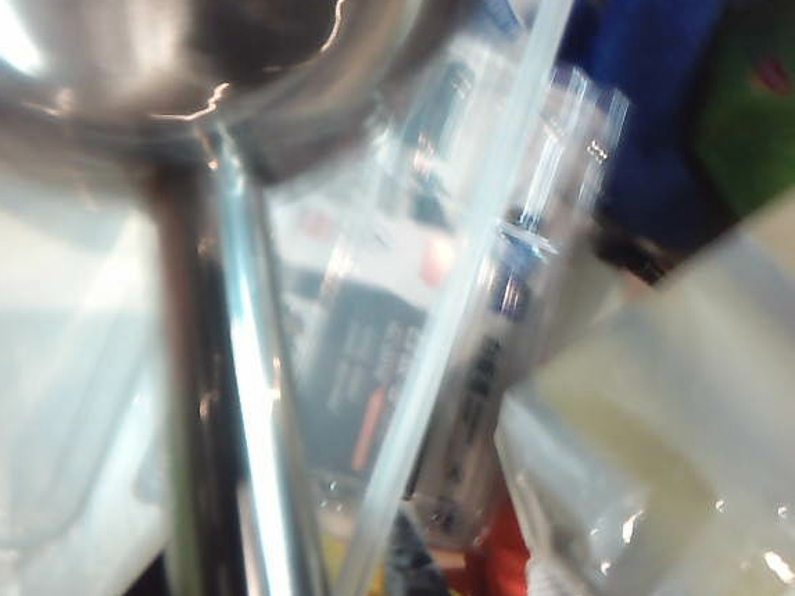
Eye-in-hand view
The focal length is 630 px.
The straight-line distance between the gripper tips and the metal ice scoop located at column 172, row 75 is 0.111 m.
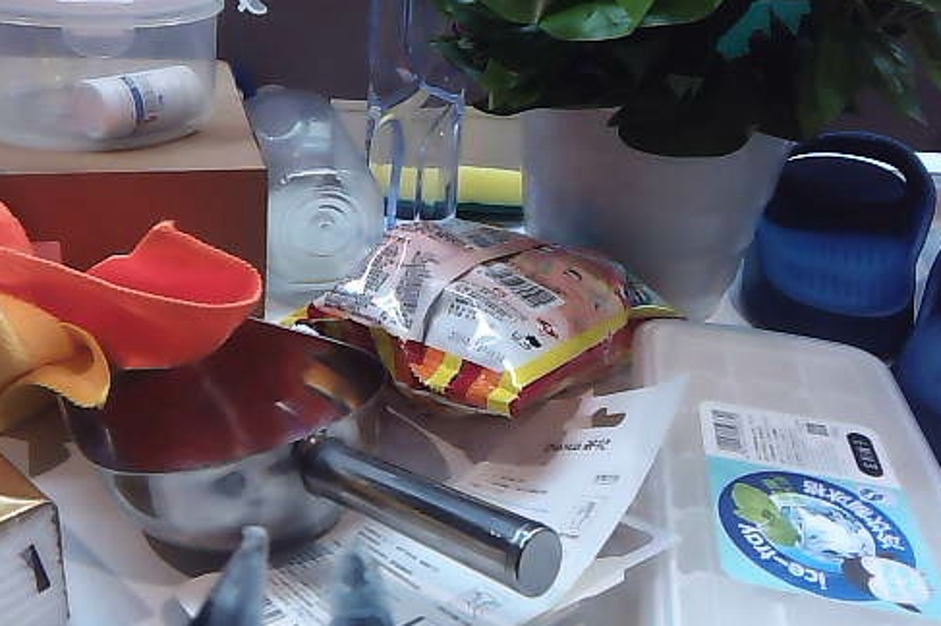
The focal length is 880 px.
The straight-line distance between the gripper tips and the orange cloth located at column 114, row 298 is 0.298 m.
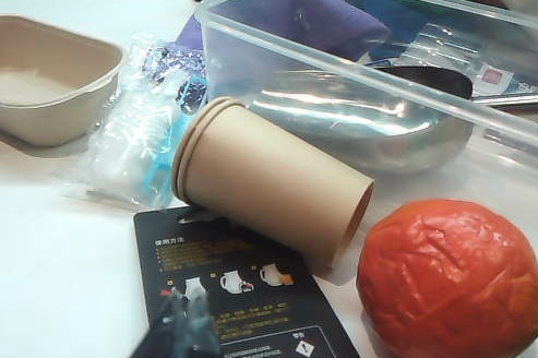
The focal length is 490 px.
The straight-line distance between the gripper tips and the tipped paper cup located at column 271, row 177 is 0.172 m.
